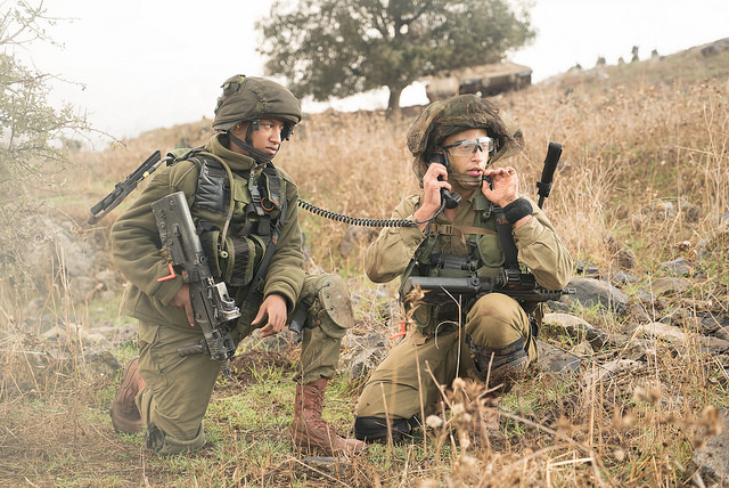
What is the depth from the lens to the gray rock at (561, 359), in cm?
383.6
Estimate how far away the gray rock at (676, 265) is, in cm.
521.1
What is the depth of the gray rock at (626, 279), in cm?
509.4
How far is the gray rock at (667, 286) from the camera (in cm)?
484.8
